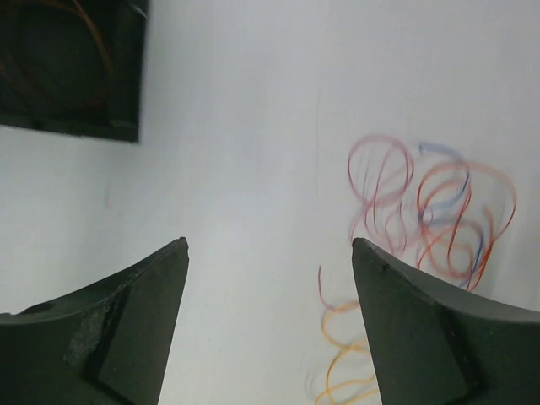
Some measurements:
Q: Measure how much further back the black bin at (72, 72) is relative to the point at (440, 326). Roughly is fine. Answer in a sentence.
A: Behind the point at (440, 326), at a greater camera distance, sits the black bin at (72, 72), by 21 cm.
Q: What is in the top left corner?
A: A dark open bin.
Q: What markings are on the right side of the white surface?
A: There are loopy, scribbled-looking lines in pink, red, blue and orange-yellow.
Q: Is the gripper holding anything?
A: No, it's empty.
